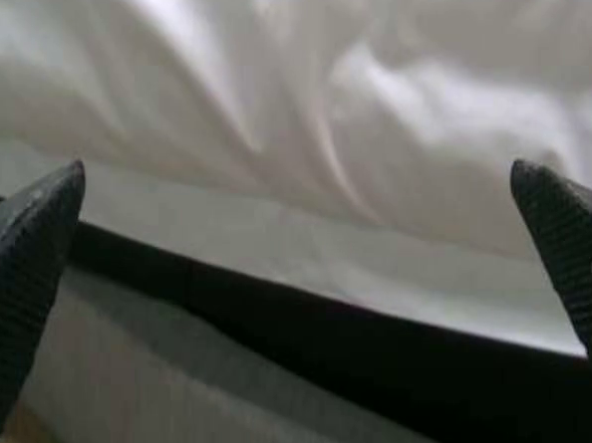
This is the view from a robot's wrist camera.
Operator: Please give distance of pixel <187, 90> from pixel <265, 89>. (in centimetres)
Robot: Approximately 4.6 centimetres.
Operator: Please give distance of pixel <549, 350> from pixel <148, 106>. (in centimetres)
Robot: Approximately 24.9 centimetres.
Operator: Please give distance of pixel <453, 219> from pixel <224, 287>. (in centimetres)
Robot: Approximately 18.2 centimetres.
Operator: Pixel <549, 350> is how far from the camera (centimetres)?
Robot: Approximately 28.3 centimetres.
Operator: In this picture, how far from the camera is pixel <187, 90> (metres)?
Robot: Close to 0.268 metres.
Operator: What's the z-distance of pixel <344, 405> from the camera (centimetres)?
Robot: Its depth is about 36.0 centimetres.
